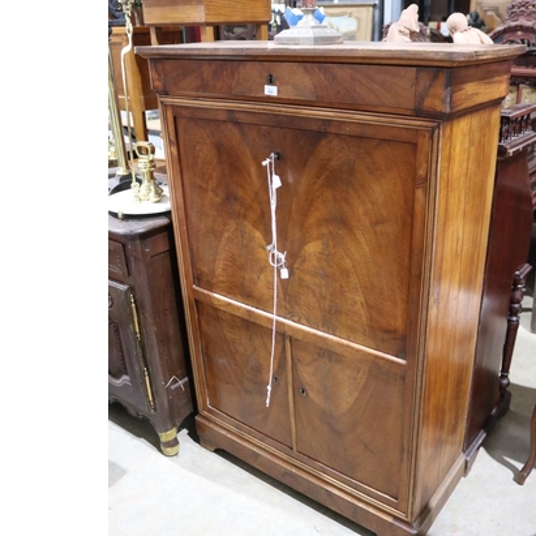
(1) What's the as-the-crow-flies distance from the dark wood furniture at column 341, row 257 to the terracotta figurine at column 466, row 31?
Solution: 1.24 m
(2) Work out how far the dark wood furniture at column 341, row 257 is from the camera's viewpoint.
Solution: 2.30 m
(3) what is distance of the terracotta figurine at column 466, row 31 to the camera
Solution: 3.10 m
